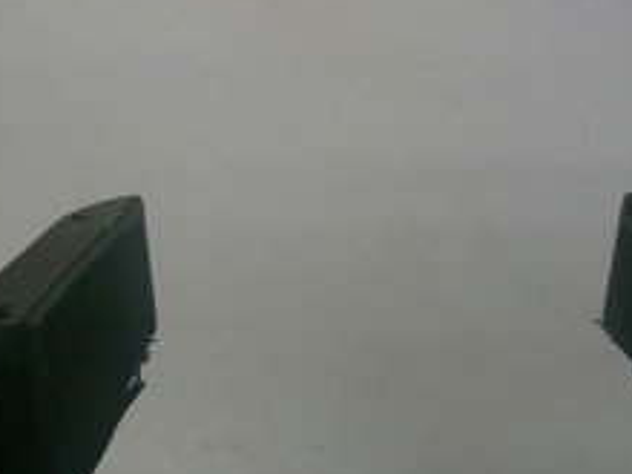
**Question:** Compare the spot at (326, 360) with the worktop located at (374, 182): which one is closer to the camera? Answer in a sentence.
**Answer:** In the comparison between the spot at (326, 360) and the worktop located at (374, 182), the closer to the camera is the spot at (326, 360).

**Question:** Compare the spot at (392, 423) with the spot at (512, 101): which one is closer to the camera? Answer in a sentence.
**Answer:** In the comparison between the spot at (392, 423) and the spot at (512, 101), the closer to the camera is the spot at (392, 423).

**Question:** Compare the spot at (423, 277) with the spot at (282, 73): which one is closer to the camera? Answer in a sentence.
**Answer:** In the comparison between the spot at (423, 277) and the spot at (282, 73), the closer to the camera is the spot at (423, 277).

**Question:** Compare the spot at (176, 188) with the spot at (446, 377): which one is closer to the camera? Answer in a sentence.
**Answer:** In the comparison between the spot at (176, 188) and the spot at (446, 377), the closer to the camera is the spot at (446, 377).

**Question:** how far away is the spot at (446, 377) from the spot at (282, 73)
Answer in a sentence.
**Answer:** A straight line from the spot at (282, 73) to the spot at (446, 377) would be 12.8 cm long.

